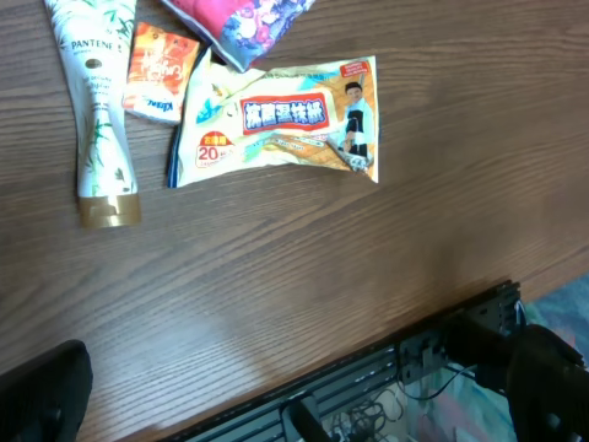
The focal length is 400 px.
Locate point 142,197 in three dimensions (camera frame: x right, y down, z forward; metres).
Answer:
(-0.145, -0.023, 0.381)

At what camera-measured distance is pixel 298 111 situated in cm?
38.8

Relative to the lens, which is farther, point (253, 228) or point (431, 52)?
point (431, 52)

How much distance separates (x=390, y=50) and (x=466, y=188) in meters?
0.22

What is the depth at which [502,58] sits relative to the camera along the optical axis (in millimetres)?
557

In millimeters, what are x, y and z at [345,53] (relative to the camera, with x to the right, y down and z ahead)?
(58, -189, 450)

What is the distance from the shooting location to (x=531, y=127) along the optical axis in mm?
606

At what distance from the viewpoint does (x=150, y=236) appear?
390 mm

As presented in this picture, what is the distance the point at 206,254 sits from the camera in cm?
41.8

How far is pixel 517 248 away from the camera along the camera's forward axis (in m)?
0.64

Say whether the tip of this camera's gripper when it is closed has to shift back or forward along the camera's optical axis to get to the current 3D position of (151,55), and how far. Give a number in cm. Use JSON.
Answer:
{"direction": "forward", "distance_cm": 24.6}

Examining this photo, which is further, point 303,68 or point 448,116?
point 448,116

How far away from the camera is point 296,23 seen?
0.42 m

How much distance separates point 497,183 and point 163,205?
1.566 ft

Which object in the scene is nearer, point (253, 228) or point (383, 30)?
point (253, 228)

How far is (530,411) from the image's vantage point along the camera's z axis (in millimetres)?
82

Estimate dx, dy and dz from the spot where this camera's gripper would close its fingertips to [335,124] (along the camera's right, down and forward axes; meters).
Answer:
(0.040, -0.125, 0.284)

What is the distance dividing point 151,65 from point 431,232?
40.4 cm

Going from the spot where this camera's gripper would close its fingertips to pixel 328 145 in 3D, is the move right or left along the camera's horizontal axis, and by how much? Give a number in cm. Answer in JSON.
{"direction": "right", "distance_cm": 3.5}

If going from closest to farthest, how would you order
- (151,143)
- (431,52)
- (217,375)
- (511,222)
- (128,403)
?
1. (151,143)
2. (128,403)
3. (217,375)
4. (431,52)
5. (511,222)

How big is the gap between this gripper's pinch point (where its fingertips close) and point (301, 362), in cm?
42.2

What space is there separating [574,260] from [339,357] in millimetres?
500

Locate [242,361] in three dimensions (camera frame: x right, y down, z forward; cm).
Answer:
(-6.0, 16.1, 45.6)

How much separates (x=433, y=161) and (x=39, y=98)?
448 mm

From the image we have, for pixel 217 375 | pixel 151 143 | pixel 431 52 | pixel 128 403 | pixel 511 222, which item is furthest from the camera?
pixel 511 222

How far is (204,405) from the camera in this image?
17.48 inches

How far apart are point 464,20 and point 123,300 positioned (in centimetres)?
53.1
